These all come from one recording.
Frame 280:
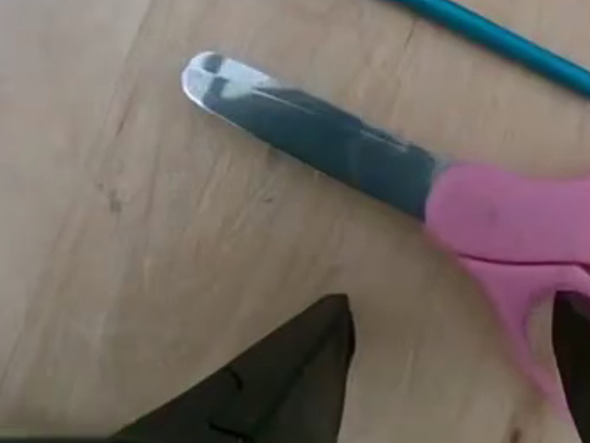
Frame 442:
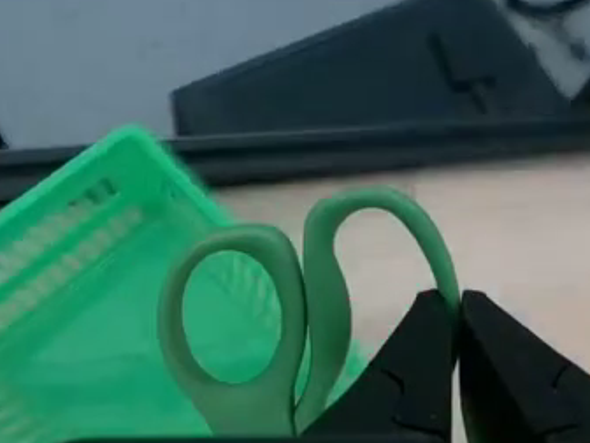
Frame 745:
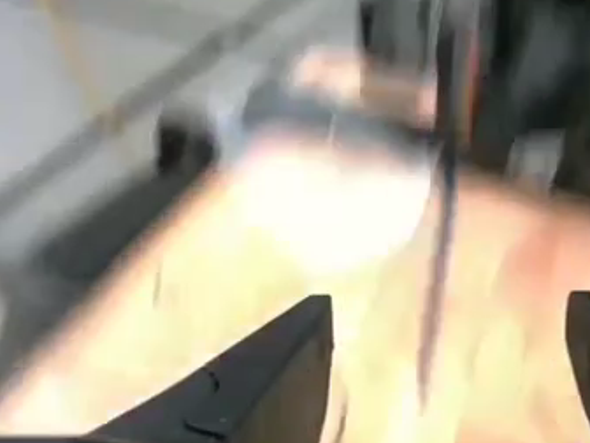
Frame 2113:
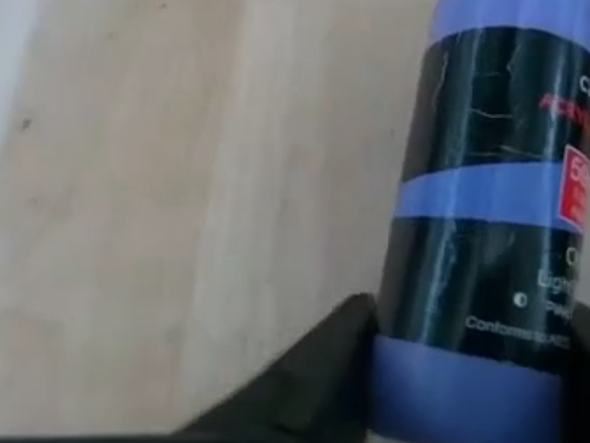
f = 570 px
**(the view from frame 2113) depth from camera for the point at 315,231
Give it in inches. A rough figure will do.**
5

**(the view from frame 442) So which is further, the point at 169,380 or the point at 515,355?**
point at 169,380

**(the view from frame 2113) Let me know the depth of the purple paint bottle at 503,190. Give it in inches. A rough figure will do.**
3

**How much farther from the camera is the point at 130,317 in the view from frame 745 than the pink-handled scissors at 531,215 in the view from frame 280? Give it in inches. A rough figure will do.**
14

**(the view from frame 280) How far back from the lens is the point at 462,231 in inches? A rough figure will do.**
4

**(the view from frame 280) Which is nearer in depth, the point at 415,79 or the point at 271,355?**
point at 271,355

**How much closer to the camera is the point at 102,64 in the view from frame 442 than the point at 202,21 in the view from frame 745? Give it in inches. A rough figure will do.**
63

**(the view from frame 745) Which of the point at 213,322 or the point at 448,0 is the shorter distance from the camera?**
point at 448,0

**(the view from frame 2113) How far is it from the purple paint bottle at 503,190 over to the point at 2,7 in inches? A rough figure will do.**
5

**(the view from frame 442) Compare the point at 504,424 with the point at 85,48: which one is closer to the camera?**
point at 504,424

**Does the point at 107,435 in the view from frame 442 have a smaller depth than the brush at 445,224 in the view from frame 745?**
yes

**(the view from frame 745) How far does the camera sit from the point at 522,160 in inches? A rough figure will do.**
22

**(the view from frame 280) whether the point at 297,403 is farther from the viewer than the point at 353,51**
no

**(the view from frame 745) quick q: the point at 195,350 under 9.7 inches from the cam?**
no

